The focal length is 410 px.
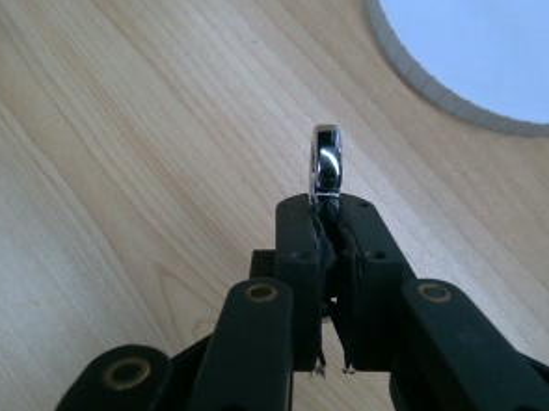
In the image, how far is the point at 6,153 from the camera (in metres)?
0.194

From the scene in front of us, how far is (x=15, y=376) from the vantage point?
0.177 meters

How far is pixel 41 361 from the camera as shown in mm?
178

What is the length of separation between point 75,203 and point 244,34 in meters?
0.117

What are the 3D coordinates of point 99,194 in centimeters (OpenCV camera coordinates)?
(-8.2, -0.5, 19.2)

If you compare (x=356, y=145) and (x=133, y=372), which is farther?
(x=356, y=145)

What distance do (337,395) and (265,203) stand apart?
0.302 ft

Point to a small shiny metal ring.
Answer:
(326, 162)

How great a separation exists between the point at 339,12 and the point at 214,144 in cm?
9.7

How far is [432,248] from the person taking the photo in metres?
0.190

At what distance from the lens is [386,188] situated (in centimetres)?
19.5

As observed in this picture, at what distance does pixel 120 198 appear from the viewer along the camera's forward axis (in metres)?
0.191

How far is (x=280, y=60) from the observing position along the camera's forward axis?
0.205 meters

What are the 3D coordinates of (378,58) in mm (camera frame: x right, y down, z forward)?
(54, -76, 206)

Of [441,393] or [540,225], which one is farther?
[540,225]

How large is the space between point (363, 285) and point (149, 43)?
18.0 centimetres

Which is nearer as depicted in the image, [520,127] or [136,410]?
[136,410]

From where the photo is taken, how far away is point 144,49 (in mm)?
205
